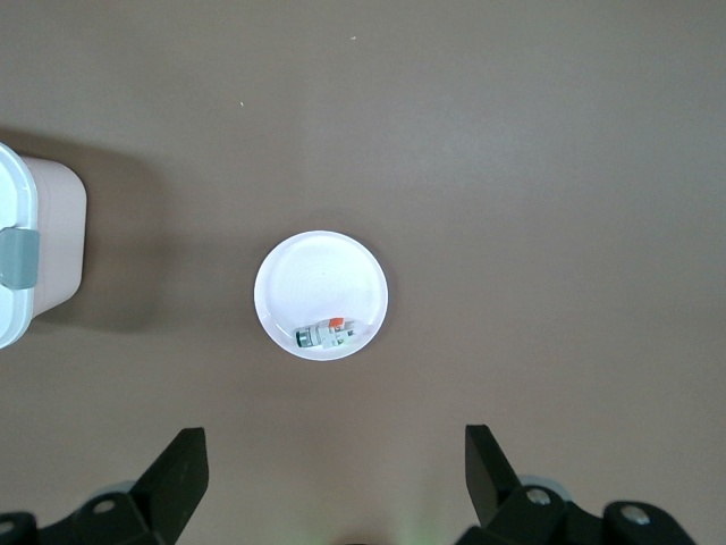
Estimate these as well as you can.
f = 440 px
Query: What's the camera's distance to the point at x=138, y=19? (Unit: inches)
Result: Approx. 22.2in
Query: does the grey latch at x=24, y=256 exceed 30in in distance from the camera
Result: No
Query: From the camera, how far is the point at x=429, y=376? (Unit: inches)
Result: Approx. 25.5in
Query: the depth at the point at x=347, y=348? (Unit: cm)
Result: Approx. 62.0cm
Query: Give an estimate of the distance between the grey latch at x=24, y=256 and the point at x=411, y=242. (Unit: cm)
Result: Approx. 45.3cm
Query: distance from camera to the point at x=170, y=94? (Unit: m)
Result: Approx. 0.579m
